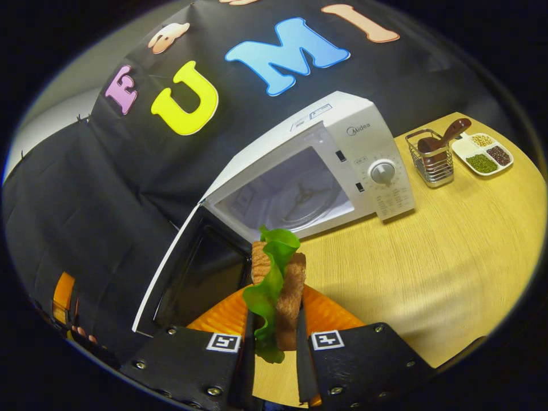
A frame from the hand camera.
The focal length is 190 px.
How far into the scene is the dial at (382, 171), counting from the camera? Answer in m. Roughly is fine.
0.24 meters
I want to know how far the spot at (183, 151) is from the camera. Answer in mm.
693 millimeters
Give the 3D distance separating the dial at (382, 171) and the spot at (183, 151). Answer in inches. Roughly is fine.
29 inches
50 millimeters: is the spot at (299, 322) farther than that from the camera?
yep
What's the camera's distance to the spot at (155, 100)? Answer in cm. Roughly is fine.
54 centimeters
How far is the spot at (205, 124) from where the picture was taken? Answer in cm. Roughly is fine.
60 centimeters
